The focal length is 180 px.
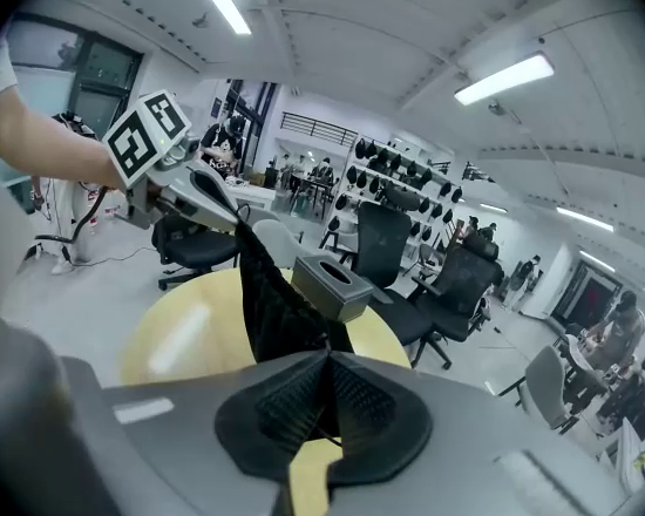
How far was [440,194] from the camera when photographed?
2.480 m

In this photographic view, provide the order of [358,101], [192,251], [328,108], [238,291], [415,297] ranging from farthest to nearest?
[328,108] → [358,101] → [415,297] → [192,251] → [238,291]

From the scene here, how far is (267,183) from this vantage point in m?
6.732

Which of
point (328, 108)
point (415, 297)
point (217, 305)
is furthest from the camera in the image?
point (328, 108)

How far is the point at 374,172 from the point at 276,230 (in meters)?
2.078

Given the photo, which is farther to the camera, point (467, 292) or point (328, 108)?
point (328, 108)

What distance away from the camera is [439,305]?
4.207 feet

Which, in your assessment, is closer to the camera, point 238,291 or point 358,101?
point 238,291

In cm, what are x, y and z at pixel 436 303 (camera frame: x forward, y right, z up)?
(130.9, 97.4, -38.2)

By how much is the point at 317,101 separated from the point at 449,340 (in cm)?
838.2

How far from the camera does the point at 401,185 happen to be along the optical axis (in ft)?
8.024

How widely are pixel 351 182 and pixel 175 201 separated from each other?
257.3 centimetres

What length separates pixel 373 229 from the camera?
42.30 inches

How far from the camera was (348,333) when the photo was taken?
0.395m

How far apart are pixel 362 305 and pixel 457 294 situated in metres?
1.405

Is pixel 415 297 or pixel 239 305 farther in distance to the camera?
pixel 415 297

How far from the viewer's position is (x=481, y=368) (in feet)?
4.007

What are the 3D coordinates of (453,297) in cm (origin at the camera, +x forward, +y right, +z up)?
(132.0, 116.1, -34.5)

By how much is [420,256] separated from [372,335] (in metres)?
2.716

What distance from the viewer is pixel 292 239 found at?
991 millimetres

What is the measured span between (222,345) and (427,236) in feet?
10.695

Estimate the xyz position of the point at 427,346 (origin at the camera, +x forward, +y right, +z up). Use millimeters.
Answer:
(1430, 1011, -857)

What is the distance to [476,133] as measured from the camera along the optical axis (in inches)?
78.68
